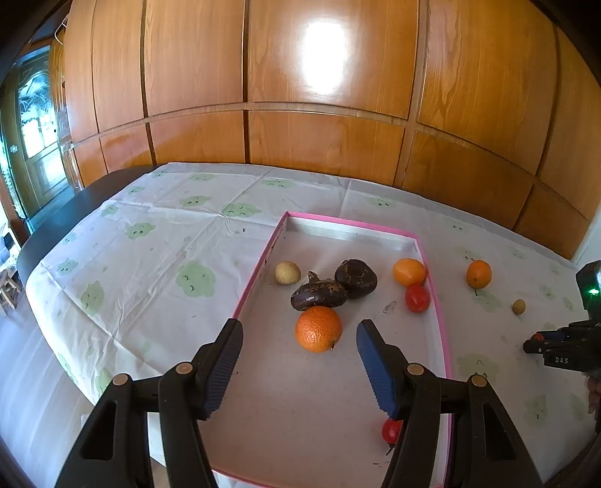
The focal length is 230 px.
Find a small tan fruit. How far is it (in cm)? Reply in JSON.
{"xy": [286, 273], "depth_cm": 24.0}
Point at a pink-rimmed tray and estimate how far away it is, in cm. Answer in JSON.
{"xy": [299, 419], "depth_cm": 15.0}
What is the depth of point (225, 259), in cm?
28.6
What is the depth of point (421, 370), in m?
0.07
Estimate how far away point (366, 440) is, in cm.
13.5
